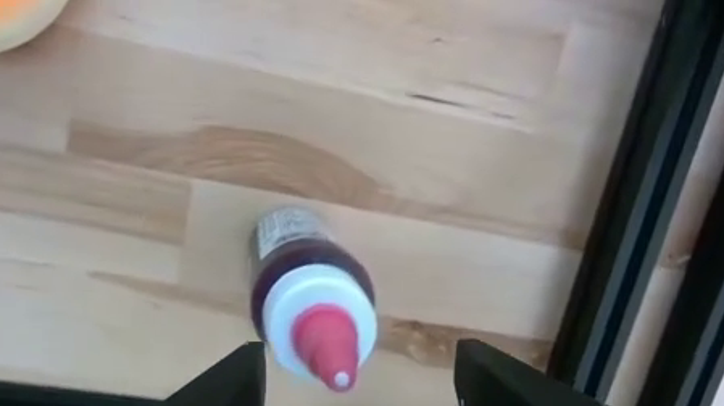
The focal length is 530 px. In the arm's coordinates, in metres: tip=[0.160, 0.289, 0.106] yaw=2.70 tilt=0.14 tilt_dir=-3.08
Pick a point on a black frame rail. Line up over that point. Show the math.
Black frame rail: at (649, 236)
Spot straight below the gripper: (315, 242)
Offset right in the picture ≈ 0.143 m
Offset up in the picture ≈ 0.004 m
Picture right, in the arm's axes = (cos(yaw), sin(yaw)) = (cos(2.70), sin(2.70)) = (-0.904, 0.427)
Picture up, in the arm's axes = (-sin(yaw), cos(yaw)) = (-0.427, -0.904)
Move = offset right × picture right + offset up × picture up = 0.143 × (-0.904, 0.427) + 0.004 × (-0.427, -0.904) = (-0.131, 0.057) m
Target = tip + move = (0.160, 0.289) + (-0.131, 0.057) = (0.029, 0.346) m
Distance to move = √((-0.131)² + 0.057²) = 0.143 m
Lined up already (within 0.02 m)? 0.143 ≥ 0.02, so no
